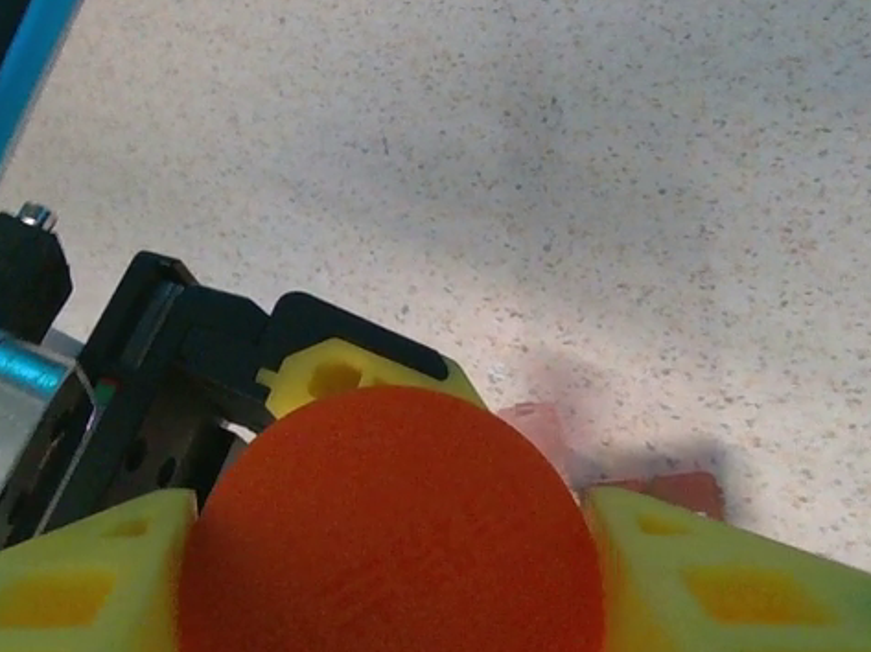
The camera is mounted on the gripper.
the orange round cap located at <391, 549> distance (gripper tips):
1.6 centimeters
